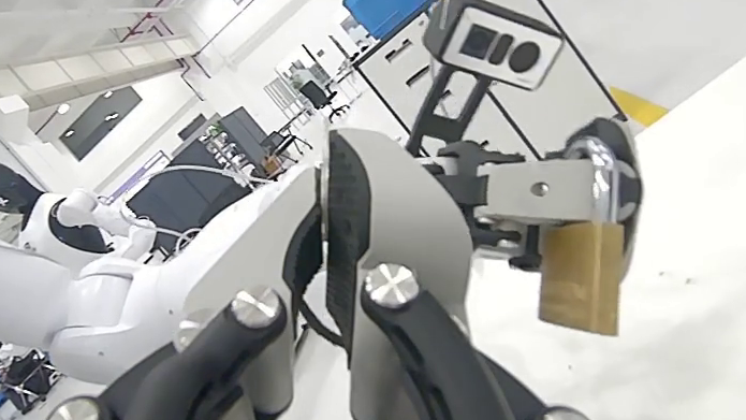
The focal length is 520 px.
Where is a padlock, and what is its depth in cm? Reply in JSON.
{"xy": [581, 276], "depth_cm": 16.1}
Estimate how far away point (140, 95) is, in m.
5.837
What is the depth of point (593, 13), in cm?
331.6
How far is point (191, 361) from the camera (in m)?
0.078
